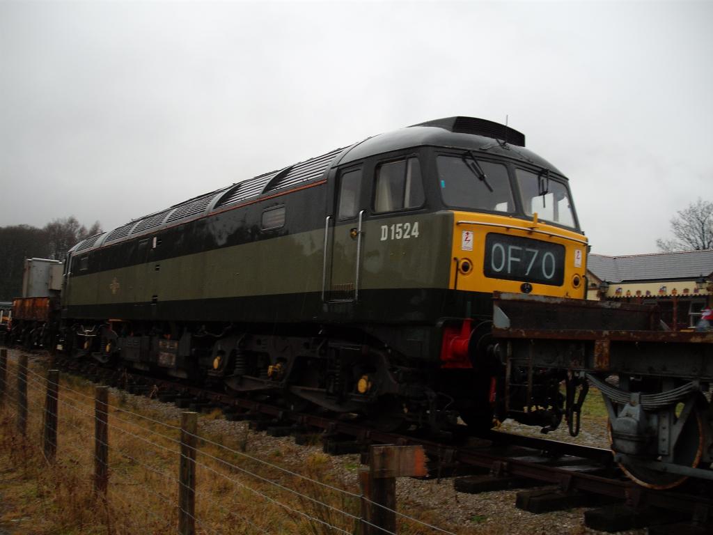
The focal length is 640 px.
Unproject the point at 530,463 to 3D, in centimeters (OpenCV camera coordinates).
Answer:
(176, 198, 650)

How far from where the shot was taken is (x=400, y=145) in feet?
25.7

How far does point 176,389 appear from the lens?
13844 millimetres

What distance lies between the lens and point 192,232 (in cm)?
1260

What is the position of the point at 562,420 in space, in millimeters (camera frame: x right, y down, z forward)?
(3907, 2892, 12164)

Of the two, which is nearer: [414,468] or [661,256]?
[414,468]

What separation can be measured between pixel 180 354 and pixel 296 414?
13.4ft

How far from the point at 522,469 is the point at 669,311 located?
939 inches

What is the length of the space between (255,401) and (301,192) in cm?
418

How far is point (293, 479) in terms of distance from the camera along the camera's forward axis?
6992 mm

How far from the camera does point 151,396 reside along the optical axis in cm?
1345

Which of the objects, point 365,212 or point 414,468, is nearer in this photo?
point 414,468

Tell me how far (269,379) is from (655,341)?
6659mm

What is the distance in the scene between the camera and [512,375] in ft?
21.6

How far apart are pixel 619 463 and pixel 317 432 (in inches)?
195

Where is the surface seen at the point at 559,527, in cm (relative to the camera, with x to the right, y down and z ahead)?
(167, 214, 529)

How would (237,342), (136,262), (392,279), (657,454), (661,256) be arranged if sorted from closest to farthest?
(657,454) < (392,279) < (237,342) < (136,262) < (661,256)

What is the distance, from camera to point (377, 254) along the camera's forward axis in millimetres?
7766

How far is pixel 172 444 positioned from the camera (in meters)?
9.03

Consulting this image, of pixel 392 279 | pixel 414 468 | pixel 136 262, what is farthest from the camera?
pixel 136 262

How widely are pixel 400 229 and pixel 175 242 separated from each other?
23.6 feet

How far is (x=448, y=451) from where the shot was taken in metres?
7.06

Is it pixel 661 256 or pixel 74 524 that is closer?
pixel 74 524
